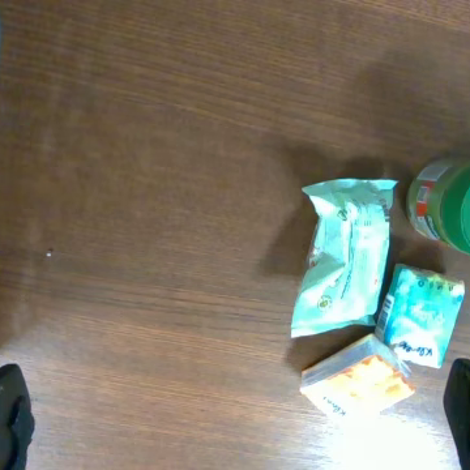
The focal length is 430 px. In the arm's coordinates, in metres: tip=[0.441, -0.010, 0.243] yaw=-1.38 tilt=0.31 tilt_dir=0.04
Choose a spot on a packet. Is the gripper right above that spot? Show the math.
Packet: pixel (336, 304)
Going straight down, the gripper lands at: (224, 231)
Offset right in the picture: about 0.083 m
Offset up in the picture: about -0.050 m
Picture right, in the arm's axes = (cos(yaw), sin(yaw)) = (cos(-1.38), sin(-1.38)) = (0.190, -0.982)
Picture up, in the arm's axes = (-sin(yaw), cos(yaw)) = (0.982, 0.190)
Move = offset right * picture right + offset up * picture up = 0.083 * (0.190, -0.982) + (-0.050) * (0.982, 0.190) = (-0.033, -0.091) m
Goal = tip + move = (0.441, -0.010) + (-0.033, -0.091) = (0.408, -0.101) m
Length of the move = sqrt((-0.033)^2 + (-0.091)^2) = 0.097 m
Lined up (within 0.02 m)? 0.097 >= 0.02, so no
